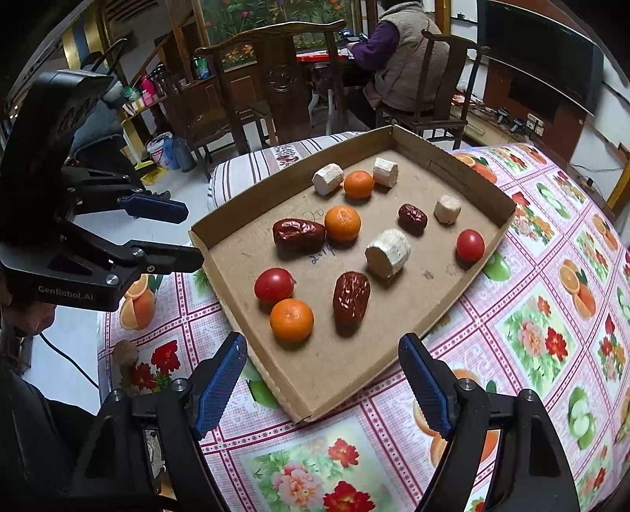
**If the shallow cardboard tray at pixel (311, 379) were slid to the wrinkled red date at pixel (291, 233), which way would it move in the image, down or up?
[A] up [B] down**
A

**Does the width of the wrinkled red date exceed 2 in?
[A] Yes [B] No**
B

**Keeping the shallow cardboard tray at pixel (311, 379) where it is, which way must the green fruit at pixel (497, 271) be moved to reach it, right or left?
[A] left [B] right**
A

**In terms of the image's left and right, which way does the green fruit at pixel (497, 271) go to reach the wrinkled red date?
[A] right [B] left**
B

